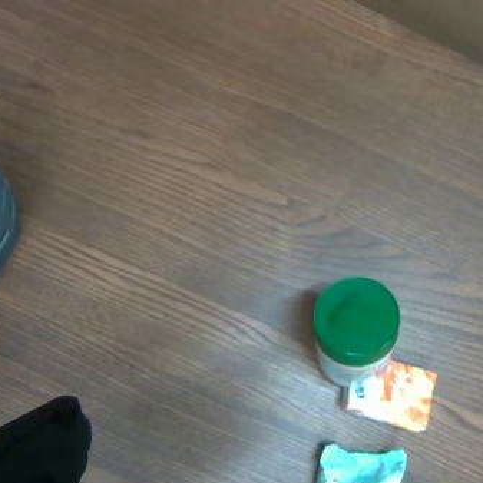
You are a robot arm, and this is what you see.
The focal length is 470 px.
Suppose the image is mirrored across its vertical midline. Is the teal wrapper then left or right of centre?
Left

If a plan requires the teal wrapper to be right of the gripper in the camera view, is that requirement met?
Yes

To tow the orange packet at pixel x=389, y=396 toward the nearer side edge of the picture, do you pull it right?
Yes

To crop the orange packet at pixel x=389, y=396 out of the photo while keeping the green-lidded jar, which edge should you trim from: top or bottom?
Bottom

